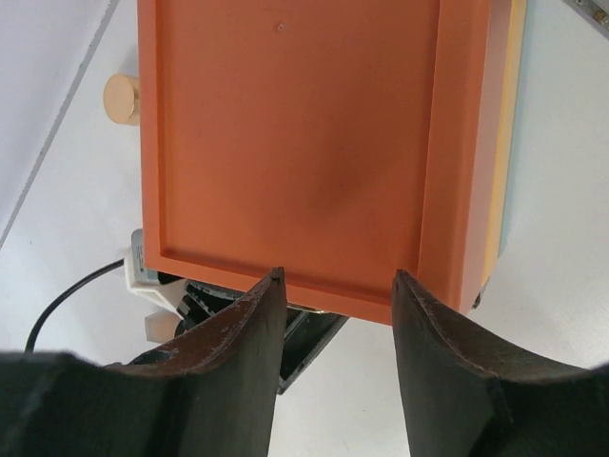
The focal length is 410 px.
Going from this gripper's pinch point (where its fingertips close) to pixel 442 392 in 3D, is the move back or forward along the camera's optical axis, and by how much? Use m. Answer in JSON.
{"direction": "back", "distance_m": 0.076}

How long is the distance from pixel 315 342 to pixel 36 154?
60.8cm

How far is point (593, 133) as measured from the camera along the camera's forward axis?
11.26 inches

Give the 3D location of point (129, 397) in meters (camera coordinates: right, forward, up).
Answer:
(-0.019, 0.046, -0.018)

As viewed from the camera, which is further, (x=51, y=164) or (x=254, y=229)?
(x=51, y=164)

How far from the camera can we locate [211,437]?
6.5 centimetres

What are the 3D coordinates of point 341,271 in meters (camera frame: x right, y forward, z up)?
(0.016, 0.173, -0.018)

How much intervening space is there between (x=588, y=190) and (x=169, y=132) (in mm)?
295

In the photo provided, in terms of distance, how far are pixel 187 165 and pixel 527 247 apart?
0.269 meters

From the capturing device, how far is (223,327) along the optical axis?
93 millimetres

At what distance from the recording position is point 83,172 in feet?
2.010

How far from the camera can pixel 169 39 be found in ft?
0.654

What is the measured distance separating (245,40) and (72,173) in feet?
1.781

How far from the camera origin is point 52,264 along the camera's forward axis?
26.90 inches

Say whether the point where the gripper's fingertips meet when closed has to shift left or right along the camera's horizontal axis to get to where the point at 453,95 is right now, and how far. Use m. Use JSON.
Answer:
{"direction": "right", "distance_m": 0.040}

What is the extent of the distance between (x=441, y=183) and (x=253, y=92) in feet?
0.300

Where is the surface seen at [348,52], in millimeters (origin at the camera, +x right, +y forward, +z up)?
(18, 161, 69)

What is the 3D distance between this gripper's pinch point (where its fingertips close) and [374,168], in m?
0.045

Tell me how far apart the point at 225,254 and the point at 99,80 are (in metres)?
0.486

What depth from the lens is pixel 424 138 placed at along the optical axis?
0.150 meters

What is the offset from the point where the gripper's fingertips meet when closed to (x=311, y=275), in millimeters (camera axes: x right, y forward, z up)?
(-9, 31, -4)

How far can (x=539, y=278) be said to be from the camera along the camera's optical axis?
1.041 feet

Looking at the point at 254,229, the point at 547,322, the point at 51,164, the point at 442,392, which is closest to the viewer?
the point at 442,392

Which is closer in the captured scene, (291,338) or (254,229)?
(254,229)

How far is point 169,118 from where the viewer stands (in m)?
0.205

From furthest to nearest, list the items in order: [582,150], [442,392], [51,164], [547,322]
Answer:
[51,164]
[547,322]
[582,150]
[442,392]

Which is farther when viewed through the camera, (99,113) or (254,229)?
(99,113)
